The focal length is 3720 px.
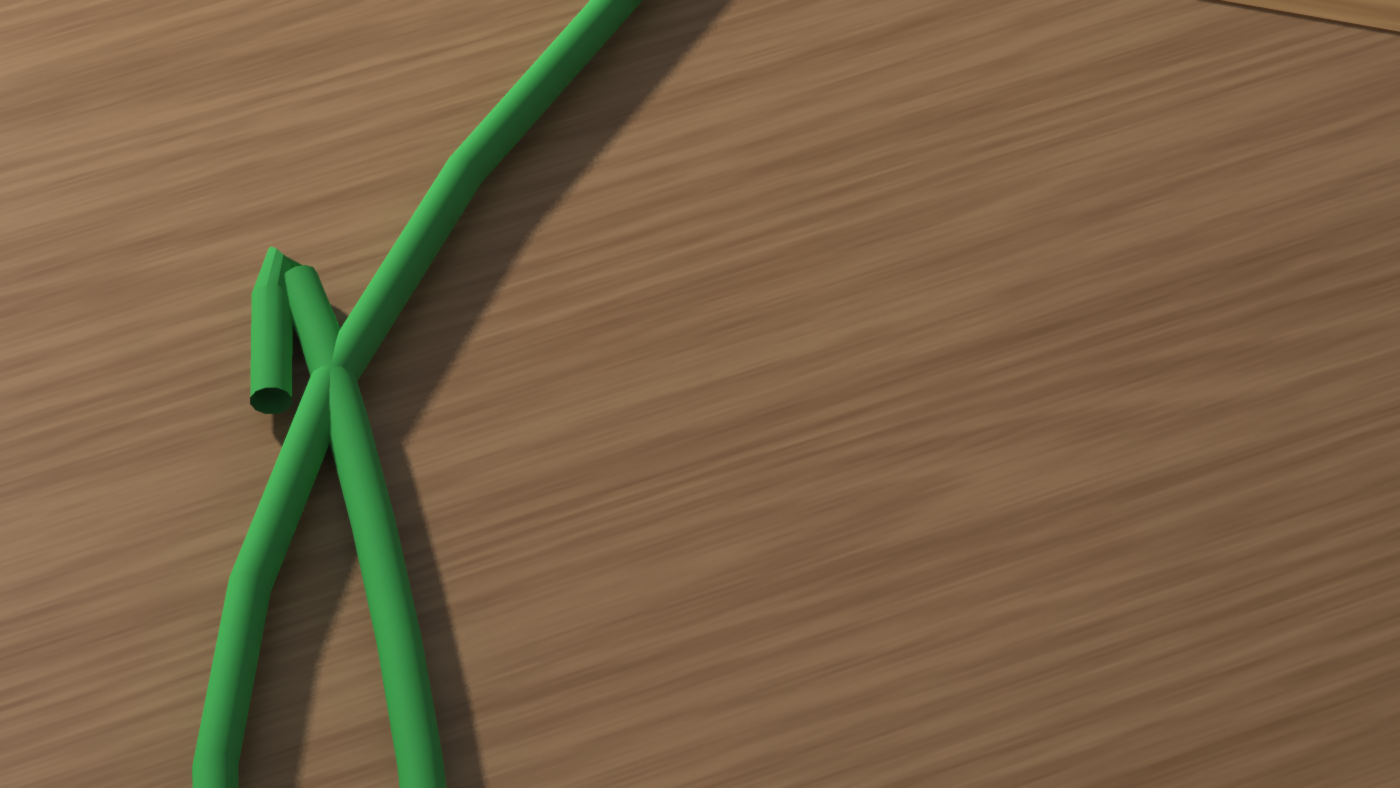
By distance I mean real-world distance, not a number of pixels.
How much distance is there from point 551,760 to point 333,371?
0.067 m

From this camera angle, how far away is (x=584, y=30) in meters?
0.537

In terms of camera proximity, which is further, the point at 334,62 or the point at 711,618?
the point at 334,62

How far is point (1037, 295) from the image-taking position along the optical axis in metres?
0.509

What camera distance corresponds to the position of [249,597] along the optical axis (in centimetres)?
47.4

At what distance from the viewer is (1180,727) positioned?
46.3 centimetres

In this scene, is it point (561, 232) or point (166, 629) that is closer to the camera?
point (166, 629)

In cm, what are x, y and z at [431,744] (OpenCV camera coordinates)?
(-3.3, 4.3, 45.9)

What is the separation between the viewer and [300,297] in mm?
506

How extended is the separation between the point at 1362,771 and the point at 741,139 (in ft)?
0.439

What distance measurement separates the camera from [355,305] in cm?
50.7

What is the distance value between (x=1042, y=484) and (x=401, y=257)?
0.308 ft

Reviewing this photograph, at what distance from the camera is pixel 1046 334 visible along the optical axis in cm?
50.4

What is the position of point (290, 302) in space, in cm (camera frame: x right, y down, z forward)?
(-5.6, -1.2, 50.7)

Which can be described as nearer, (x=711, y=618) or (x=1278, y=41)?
(x=711, y=618)

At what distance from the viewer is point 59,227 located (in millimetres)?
525

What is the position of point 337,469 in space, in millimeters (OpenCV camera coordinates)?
(-48, 10, 490)

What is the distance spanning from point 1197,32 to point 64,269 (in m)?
0.166

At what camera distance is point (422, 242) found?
0.512 meters

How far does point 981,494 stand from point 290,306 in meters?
0.098
